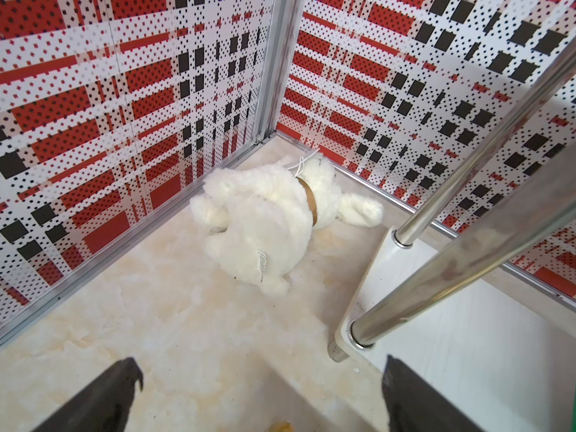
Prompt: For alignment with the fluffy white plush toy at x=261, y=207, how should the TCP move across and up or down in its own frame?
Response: right 0.7 centimetres / down 2.4 centimetres

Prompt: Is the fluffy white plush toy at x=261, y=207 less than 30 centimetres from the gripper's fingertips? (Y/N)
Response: Y

